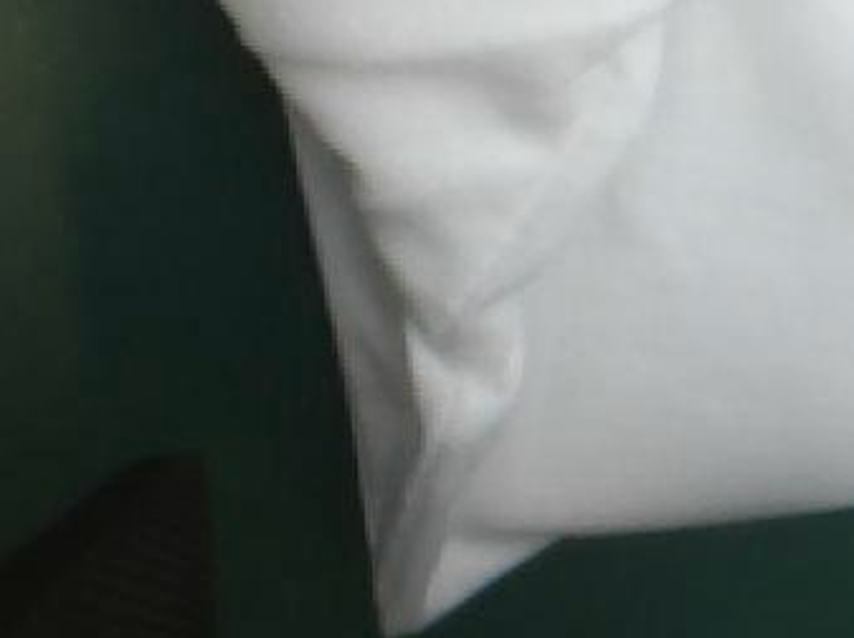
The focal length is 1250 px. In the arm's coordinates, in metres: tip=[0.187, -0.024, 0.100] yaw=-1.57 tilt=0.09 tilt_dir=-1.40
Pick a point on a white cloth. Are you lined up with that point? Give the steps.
White cloth: at (703, 231)
Spot straight below the gripper: (550, 429)
Error right in the image ≈ 0.017 m
Error up in the image ≈ 0.022 m
Image right, in the arm's axes = (cos(yaw), sin(yaw)) = (cos(-1.57), sin(-1.57)) = (0.001, -1.000)
Image up, in the arm's axes = (-sin(yaw), cos(yaw)) = (1.000, 0.001)
Move = error right * image right + error up * image up = 0.017 * (0.001, -1.000) + 0.022 * (1.000, 0.001) = (0.022, -0.017) m
Target = tip + move = (0.187, -0.024) + (0.022, -0.017) = (0.209, -0.041) m
Distance to move = sqrt(0.022^2 + (-0.017)^2) = 0.028 m
Lined up (within 0.02 m)? 0.028 >= 0.02, so no
